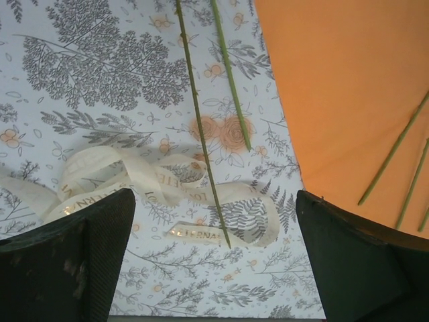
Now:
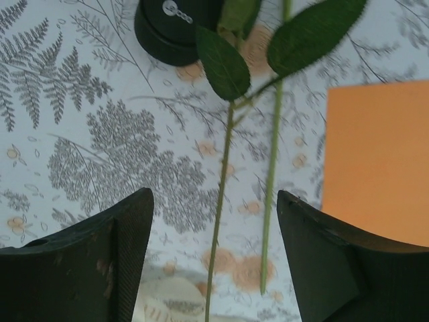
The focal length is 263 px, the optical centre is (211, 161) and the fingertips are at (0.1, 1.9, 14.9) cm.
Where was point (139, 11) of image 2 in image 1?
out of view
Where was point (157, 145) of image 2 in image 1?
[118, 27]
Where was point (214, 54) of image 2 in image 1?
out of view
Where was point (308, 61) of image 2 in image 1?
out of view
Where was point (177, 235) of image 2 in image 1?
[161, 111]
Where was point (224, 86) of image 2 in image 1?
out of view
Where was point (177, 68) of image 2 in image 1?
out of view
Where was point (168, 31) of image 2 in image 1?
out of view
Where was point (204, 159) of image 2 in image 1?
[162, 32]
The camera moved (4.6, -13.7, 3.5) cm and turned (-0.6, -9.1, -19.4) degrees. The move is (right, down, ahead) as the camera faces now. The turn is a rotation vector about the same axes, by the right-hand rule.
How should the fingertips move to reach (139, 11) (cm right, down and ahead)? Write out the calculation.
In image 1: out of view, so can't triangulate
Estimated depth ≈ 17.6 cm
Right of the camera = (x − centre x) × depth / focal length = (139 − 211) × 17.6 / 263 = -4.8 cm
Down from the camera = (y − centre y) × depth / focal length = (11 − 161) × 17.6 / 263 = -10.0 cm
Offset = (right, down, depth) − fingertips = (-4.8, -10.0, 17.6) − (0.1, 1.9, 14.9) = (-4.9, -11.9, 2.7) cm
Between the fingers? no
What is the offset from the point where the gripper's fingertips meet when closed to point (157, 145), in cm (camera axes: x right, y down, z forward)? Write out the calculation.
In image 1: (118, 27)
Lens distortion: small
With the camera's turn undone = (118, 27) rotated by (0.6, 9.1, 19.4) degrees = (210, 11)
Shift in y = 11 − 145 = -134 px
Pixels from centre = 11 − 161 = -150 px
Depth = (focal length × move down − pixels from centre × move ahead) / shift = (263 × (-13.7) − (-150) × 3.5) / (-134) = (-3603.1 − (-525)) / (-134) = -3078.1 / (-134) = 23.0 cm
Right of the camera = (x − centre x) × depth / focal length = (157 − 211) × 23.0 / 263 = -4.7 cm
Down from the camera = (y − centre y) × depth / focal length = (145 − 161) × 23.0 / 263 = -1.4 cm
Offset = (right, down, depth) − fingertips = (-4.7, -1.4, 23.0) − (0.1, 1.9, 14.9) = (-4.8, -3.3, 8.1) cm
Between the fingers? no
